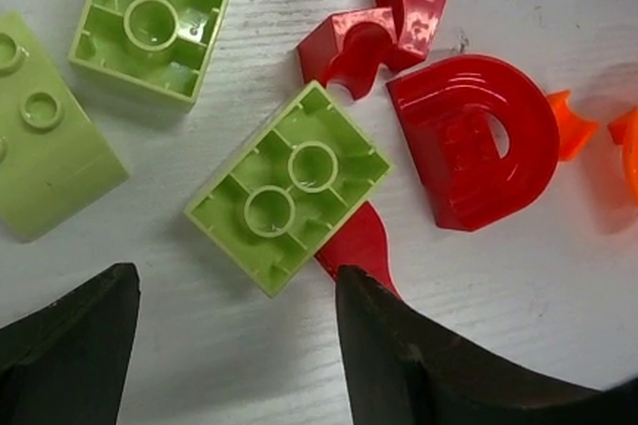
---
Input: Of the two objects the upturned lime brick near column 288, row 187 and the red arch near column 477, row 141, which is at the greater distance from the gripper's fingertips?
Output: the red arch
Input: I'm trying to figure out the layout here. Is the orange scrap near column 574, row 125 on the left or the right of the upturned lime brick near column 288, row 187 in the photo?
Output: right
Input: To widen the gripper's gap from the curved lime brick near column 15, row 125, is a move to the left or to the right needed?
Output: right
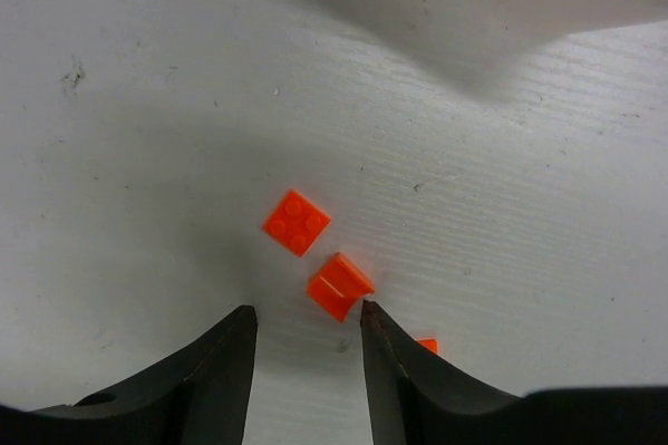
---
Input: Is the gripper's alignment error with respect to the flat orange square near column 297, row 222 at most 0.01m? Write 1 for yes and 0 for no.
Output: 0
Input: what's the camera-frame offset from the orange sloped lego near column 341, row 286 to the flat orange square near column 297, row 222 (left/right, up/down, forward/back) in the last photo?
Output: left: 0.01m, up: 0.02m, back: 0.00m
